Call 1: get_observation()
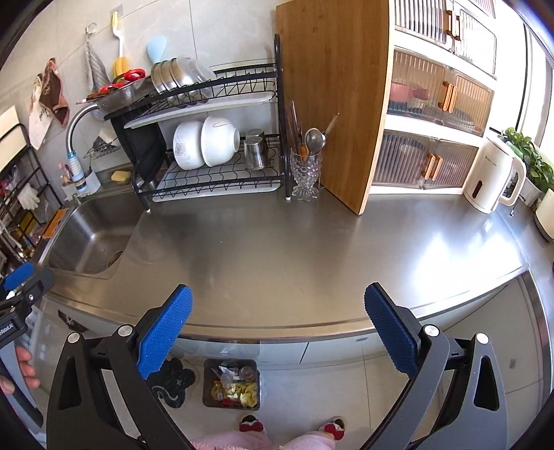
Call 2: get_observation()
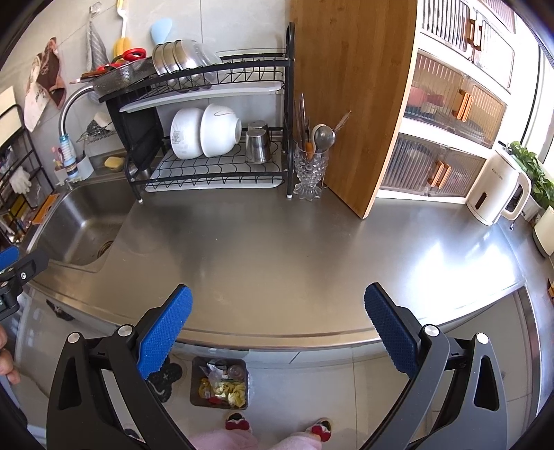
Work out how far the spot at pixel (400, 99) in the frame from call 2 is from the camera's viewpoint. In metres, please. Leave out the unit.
0.250

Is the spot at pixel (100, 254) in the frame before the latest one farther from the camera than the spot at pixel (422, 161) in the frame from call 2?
yes

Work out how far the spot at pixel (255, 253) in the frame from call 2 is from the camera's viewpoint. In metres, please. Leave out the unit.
0.401

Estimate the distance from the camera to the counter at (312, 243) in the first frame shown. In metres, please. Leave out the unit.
0.438

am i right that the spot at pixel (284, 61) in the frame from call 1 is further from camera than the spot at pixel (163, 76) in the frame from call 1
yes

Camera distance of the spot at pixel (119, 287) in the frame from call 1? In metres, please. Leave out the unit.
0.378

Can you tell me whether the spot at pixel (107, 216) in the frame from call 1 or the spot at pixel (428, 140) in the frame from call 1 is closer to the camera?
spot at pixel (428, 140) in the frame from call 1

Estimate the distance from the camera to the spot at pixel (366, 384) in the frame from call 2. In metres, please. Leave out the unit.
0.809

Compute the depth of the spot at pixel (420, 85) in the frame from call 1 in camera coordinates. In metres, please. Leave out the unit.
0.322

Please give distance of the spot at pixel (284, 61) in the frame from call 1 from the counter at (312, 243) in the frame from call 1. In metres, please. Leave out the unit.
0.475

